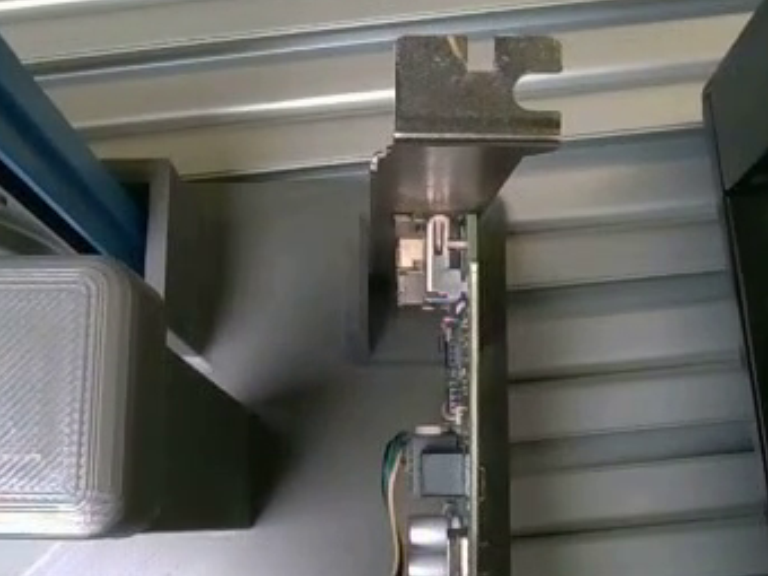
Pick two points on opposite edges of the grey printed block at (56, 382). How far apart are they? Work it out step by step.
True size ≈ 2.7 cm
Opposite edges: (56, 258), (56, 536)
Apparent size = 536 - 258 = 278 px
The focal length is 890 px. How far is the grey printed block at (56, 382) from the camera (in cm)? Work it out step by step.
Distance from the camera = focal length · true size / apparent size = 890 · 2.7 / 278 = 8.6 cm
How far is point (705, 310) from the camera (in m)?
0.228
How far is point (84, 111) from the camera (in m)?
0.249
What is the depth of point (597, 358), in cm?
22.9
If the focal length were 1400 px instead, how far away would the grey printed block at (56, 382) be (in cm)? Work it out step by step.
Distance from the camera = focal length · true size / apparent size = 1400 · 2.7 / 278 = 13.6 cm
